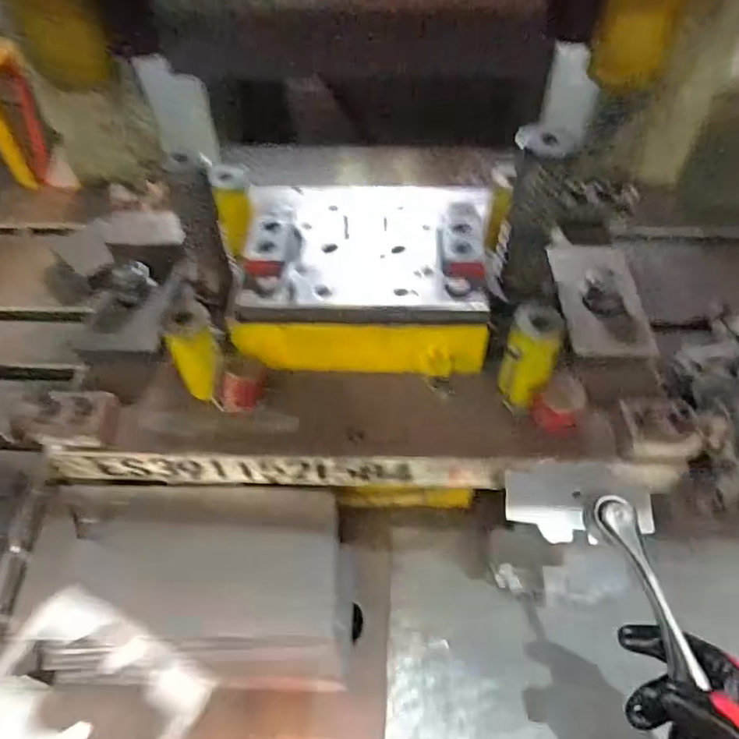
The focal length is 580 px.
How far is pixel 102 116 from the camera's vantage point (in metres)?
0.897

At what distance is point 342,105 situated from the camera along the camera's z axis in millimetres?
1891

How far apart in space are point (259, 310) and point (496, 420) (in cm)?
23.9

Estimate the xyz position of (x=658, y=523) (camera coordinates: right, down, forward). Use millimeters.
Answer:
(315, 168, 632)

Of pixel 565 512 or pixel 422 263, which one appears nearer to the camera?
pixel 565 512

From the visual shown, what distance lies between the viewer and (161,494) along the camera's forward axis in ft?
1.821

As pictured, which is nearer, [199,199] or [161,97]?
[199,199]

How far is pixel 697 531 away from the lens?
2.039 feet

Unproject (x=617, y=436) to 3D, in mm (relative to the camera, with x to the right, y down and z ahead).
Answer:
(222, 60, 520)

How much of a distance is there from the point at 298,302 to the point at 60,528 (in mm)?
291

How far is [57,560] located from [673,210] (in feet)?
3.121

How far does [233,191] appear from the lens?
24.73 inches

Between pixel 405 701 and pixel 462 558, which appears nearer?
pixel 405 701

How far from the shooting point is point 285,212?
0.593 m

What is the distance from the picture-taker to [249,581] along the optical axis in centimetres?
59.4

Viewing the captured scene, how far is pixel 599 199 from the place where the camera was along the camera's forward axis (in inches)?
27.28

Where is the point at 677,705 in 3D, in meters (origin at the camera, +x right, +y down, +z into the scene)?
(0.182, 0.198, 0.341)

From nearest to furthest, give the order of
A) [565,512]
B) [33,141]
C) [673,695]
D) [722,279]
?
[673,695] → [565,512] → [722,279] → [33,141]

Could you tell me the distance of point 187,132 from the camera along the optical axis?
1069 mm

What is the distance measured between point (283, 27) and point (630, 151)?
125.4 cm

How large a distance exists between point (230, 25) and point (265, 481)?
1600 millimetres

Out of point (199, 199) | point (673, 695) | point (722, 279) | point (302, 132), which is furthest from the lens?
point (302, 132)

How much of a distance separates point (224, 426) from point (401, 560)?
0.732 feet
